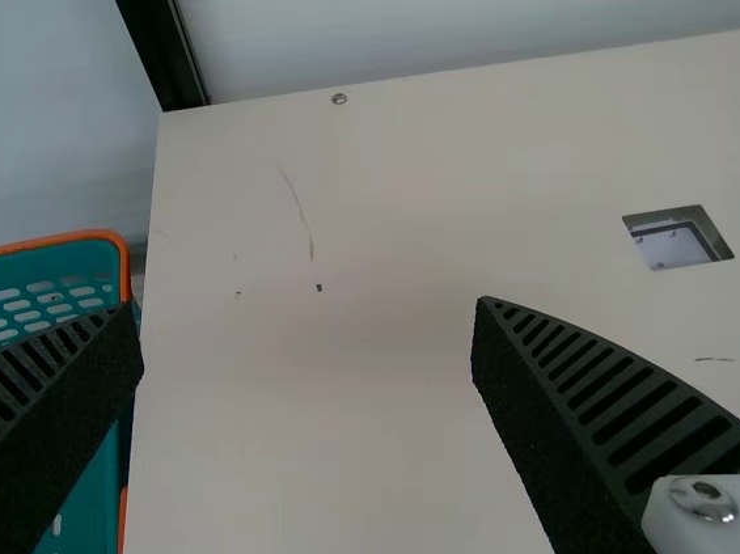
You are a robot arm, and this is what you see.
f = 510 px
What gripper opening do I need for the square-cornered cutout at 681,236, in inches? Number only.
2.4
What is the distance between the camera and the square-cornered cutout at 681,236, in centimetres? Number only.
37.0
